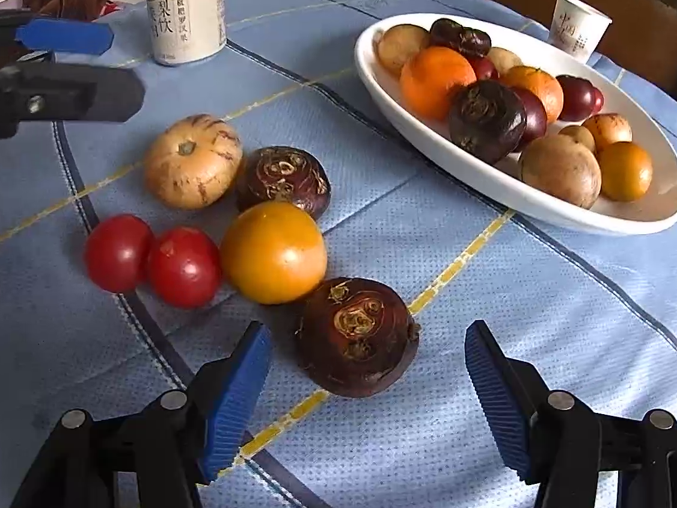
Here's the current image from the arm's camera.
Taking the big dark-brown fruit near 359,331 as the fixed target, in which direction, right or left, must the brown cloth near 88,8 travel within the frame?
right
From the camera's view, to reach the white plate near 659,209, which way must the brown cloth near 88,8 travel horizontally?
right
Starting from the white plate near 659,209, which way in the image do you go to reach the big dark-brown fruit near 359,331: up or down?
down
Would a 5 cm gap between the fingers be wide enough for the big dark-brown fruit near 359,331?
yes
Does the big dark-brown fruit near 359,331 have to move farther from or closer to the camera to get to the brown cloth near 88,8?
farther
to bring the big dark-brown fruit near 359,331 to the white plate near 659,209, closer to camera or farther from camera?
farther
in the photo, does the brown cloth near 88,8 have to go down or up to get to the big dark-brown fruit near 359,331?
down
